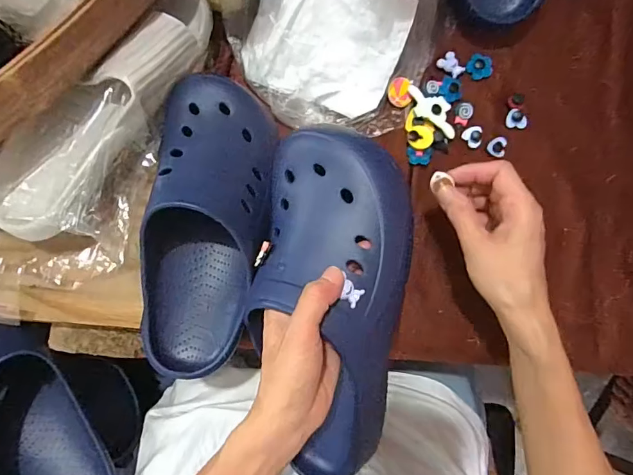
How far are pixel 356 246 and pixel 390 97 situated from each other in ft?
0.61

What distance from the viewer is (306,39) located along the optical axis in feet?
1.35

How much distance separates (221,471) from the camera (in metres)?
0.29

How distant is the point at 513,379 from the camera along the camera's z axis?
361 millimetres

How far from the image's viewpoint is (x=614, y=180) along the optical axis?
1.449ft

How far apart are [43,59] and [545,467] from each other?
1.600 feet

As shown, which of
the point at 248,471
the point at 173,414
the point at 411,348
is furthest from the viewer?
the point at 173,414

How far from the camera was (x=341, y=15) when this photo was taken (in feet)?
1.31

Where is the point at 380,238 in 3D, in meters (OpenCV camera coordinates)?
(0.047, 0.001, 0.324)

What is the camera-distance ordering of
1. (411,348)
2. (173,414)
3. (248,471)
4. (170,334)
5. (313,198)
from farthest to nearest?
(173,414) > (411,348) > (170,334) > (313,198) > (248,471)

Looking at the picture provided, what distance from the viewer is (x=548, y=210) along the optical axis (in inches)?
17.34

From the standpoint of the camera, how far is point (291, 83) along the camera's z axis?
16.80 inches

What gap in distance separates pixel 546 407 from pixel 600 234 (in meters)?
0.20

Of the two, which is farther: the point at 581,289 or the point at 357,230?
the point at 581,289

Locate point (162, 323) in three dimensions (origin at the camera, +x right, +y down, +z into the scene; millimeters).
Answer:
(-133, 75, 382)

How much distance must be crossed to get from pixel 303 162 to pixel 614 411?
0.92 metres

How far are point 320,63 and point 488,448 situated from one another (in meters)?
0.51

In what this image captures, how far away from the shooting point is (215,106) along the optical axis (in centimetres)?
38.1

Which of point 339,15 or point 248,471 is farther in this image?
point 339,15

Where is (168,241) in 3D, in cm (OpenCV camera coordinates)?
(-13.2, 0.4, 39.1)

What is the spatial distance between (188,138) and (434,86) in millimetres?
245

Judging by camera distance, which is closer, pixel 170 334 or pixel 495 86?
pixel 170 334

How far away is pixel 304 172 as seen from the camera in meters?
0.35
